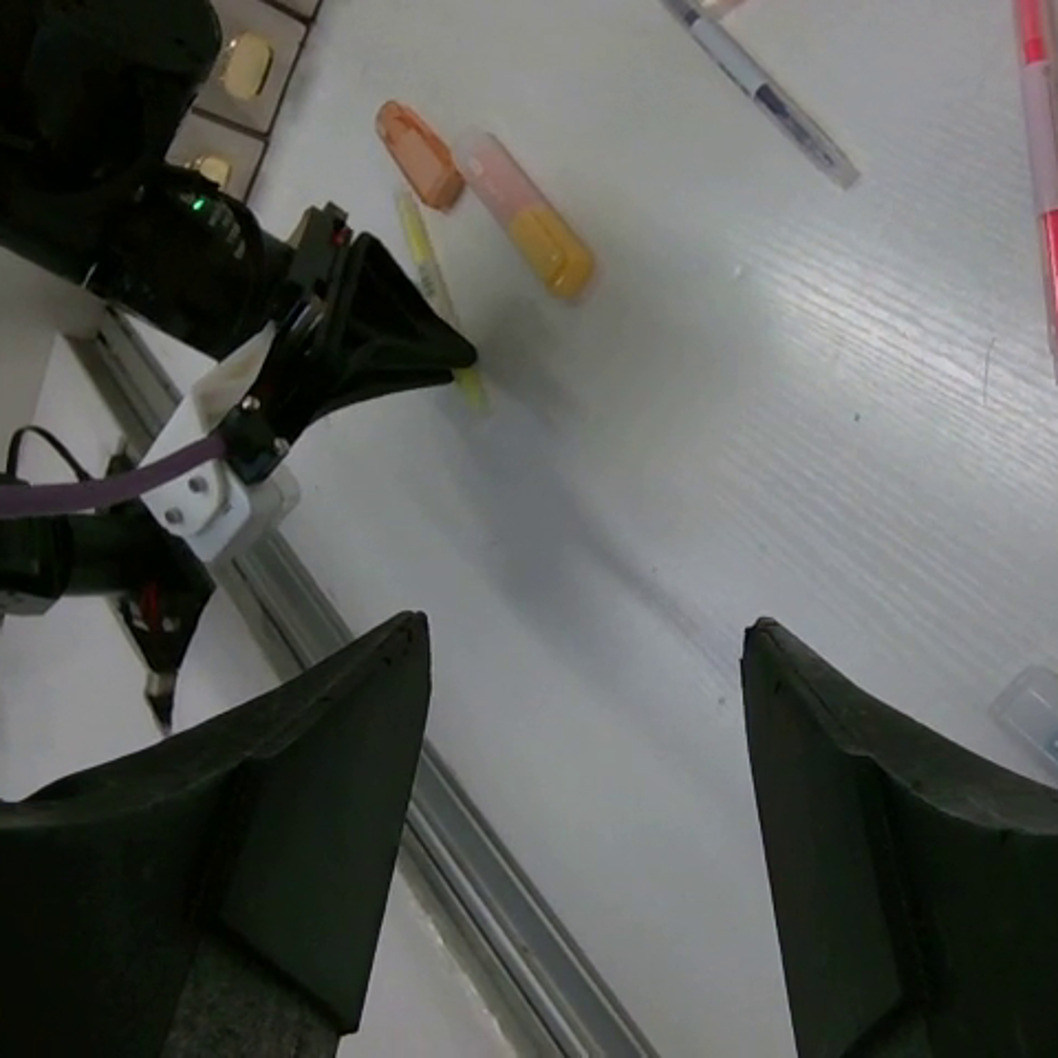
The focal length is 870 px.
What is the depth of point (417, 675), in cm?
14.0
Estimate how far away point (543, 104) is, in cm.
41.3
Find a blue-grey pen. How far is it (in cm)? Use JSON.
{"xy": [737, 65], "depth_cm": 33.9}
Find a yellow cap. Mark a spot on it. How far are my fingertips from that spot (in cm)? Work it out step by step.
Where the fingertips would meet: at (582, 634), depth: about 14.9 cm
Yellow cap: at (541, 232), depth: about 39.1 cm
Forward = object depth - fingertip depth = 39.1 - 14.9 = 24.2 cm
Right of the fingertips: about -2.9 cm
Down from the fingertips: about -15.0 cm
Total distance = sqrt(forward^2 + right^2 + down^2) = sqrt(24.2^2 + (-2.9)^2 + (-15.0)^2) = 28.6 cm
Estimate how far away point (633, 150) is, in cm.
37.6
